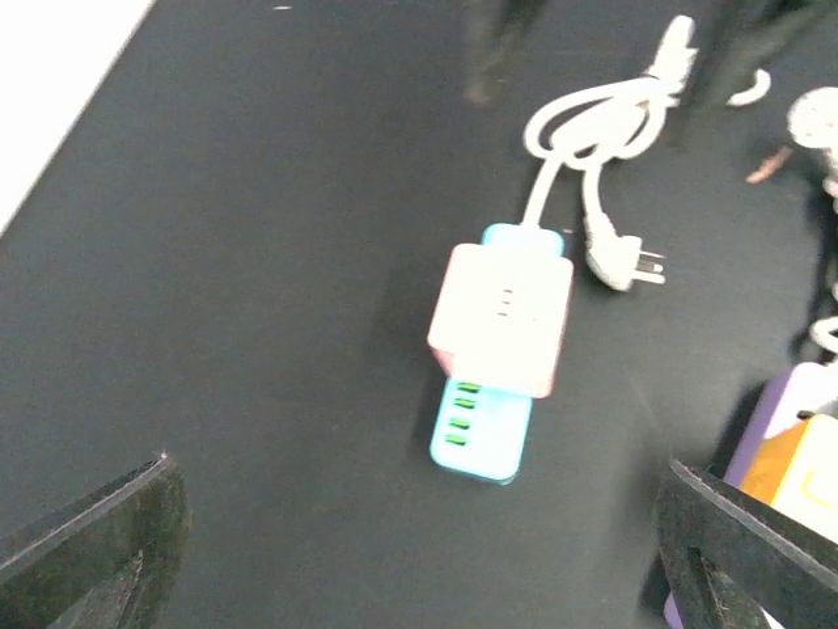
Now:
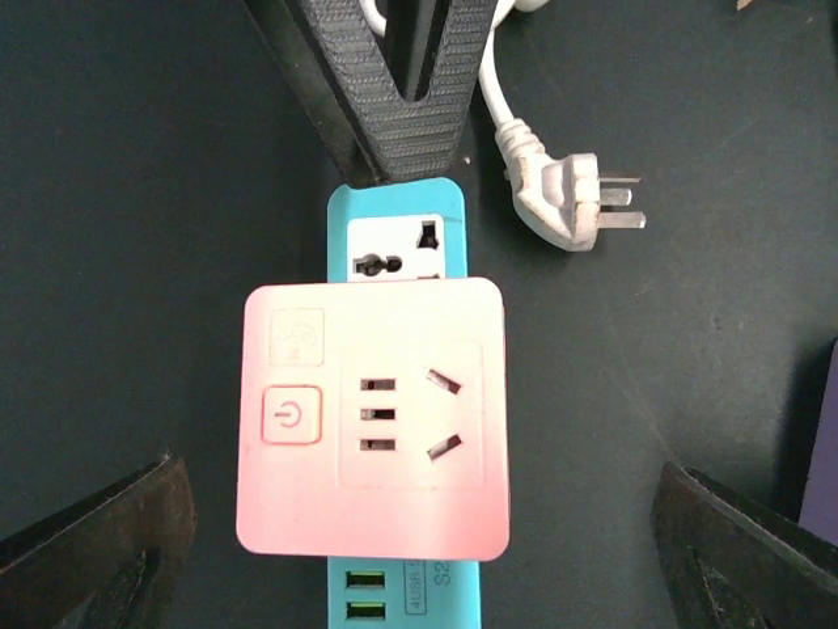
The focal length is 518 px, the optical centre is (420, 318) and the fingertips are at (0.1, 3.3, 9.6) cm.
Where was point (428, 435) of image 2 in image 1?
[522, 316]
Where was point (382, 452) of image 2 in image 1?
[501, 316]
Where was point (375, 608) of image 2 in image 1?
[463, 426]
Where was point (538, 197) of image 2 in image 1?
[601, 253]
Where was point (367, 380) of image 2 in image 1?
[502, 288]
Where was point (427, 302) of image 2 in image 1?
[536, 261]
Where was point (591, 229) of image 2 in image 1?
[627, 277]
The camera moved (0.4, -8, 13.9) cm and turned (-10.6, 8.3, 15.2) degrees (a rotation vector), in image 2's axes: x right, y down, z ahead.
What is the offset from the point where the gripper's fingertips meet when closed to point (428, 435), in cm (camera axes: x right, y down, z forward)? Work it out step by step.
Same point in image 1: (522, 316)
Lens distortion: small
Without the rotation = (522, 316) rotated by (10.6, -8.3, -15.2) degrees = (431, 204)
Disparity in y = 204 - 435 = -231 px
Pixels from centre = 204 - 318 = -114 px
Depth = (focal length * move down - pixels from centre * move ahead) / disparity = (518 * (-8) - (-114) * 13.9) / (-231) = (-4144 - (-1584.6)) / (-231) = -2559.4 / (-231) = 11.1 cm
Right of the camera = (x - centre x) * depth / focal length = (428 - 420) * 11.1 / 518 = 0.2 cm
Down from the camera = (y - centre y) * depth / focal length = (435 - 318) * 11.1 / 518 = 2.5 cm
From the fingertips = (right, down, depth) - fingertips = (0.2, 2.5, 11.1) - (0.1, 3.3, 9.6) = (0.1, -0.8, 1.5) cm
Would closing now pinch that exact spot? no
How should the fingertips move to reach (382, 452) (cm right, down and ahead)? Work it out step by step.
Same point in image 1: (501, 316)
Lens distortion: small
Without the rotation = (501, 316) rotated by (10.6, -8.3, -15.2) degrees = (411, 209)
Disparity in y = 209 - 452 = -243 px
Pixels from centre = 209 - 318 = -109 px
Depth = (focal length * move down - pixels from centre * move ahead) / disparity = (518 * (-8) - (-109) * 13.9) / (-243) = (-4144 - (-1515.1)) / (-243) = -2628.9 / (-243) = 10.8 cm
Right of the camera = (x - centre x) * depth / focal length = (382 - 420) * 10.8 / 518 = -0.8 cm
Down from the camera = (y - centre y) * depth / focal length = (452 - 318) * 10.8 / 518 = 2.8 cm
From the fingertips = (right, down, depth) - fingertips = (-0.8, 2.8, 10.8) - (0.1, 3.3, 9.6) = (-0.9, -0.5, 1.2) cm
Would closing now pinch that exact spot? maybe
